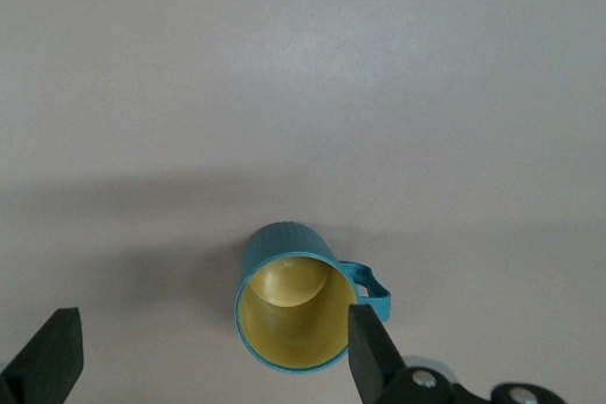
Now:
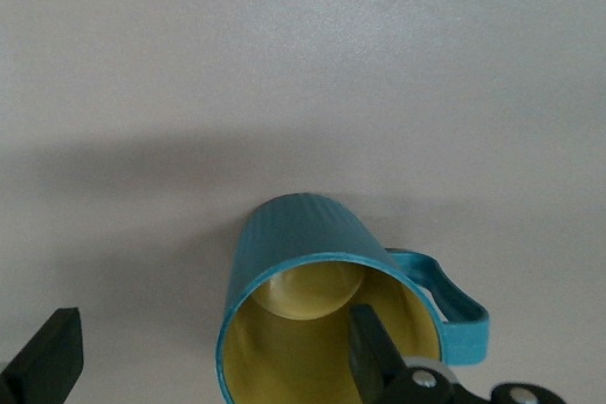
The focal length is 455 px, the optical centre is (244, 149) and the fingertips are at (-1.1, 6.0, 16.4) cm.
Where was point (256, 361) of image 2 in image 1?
[260, 330]
